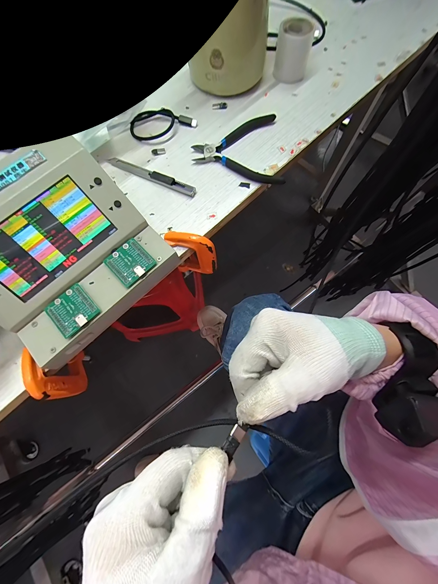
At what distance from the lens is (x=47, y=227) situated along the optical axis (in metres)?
0.225

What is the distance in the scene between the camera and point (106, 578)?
4.00 inches

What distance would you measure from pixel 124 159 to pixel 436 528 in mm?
446

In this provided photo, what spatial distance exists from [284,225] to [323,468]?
3.160ft

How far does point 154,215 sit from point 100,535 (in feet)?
0.909

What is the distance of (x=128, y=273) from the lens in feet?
0.785

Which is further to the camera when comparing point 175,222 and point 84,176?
point 175,222

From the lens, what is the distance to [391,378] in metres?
0.189

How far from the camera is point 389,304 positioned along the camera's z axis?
0.204m

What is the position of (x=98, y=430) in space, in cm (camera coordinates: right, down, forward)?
(-43.0, 49.4, 84.9)

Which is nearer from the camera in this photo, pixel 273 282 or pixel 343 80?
pixel 343 80

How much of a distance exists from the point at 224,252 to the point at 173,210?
0.775m

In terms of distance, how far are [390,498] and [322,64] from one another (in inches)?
21.80

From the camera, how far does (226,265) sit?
1.077m

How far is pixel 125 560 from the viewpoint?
0.346 feet

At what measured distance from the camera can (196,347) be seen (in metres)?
1.027

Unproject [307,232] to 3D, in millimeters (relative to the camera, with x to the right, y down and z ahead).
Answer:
(388, -261, 1049)

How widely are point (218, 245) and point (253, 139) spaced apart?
0.727 m

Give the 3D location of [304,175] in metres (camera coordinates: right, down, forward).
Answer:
(0.398, -0.541, 1.105)

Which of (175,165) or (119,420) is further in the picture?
(119,420)

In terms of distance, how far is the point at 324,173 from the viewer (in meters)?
1.044

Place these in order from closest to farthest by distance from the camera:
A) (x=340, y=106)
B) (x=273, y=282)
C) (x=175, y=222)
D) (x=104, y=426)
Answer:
(x=175, y=222) < (x=340, y=106) < (x=104, y=426) < (x=273, y=282)

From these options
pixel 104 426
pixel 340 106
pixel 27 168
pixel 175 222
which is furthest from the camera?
pixel 104 426
